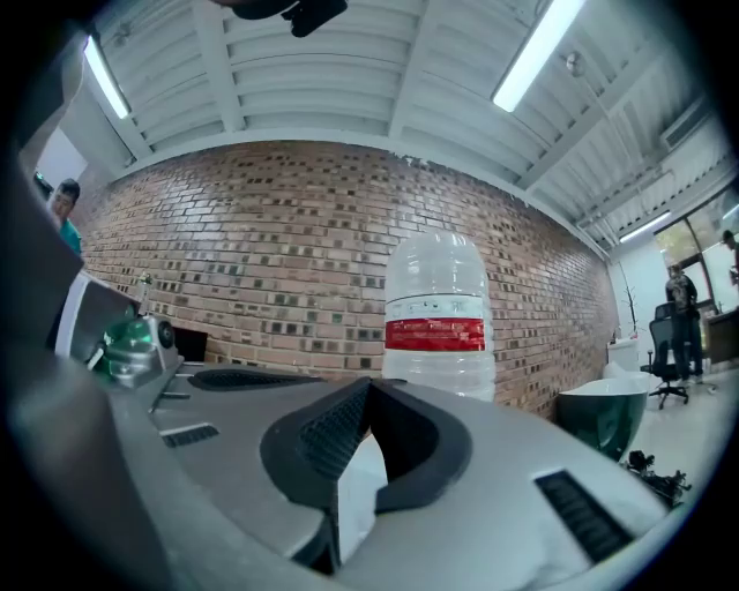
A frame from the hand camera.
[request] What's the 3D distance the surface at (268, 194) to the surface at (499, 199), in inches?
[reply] ~73.1 in
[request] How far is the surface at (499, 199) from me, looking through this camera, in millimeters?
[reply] ~1277 mm
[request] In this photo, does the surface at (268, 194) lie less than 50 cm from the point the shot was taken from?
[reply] No
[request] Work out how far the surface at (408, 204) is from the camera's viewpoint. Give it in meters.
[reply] ~1.004 m
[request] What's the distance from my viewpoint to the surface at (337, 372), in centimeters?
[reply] ~67.7 cm
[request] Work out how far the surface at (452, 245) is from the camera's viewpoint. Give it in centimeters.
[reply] ~32.4 cm
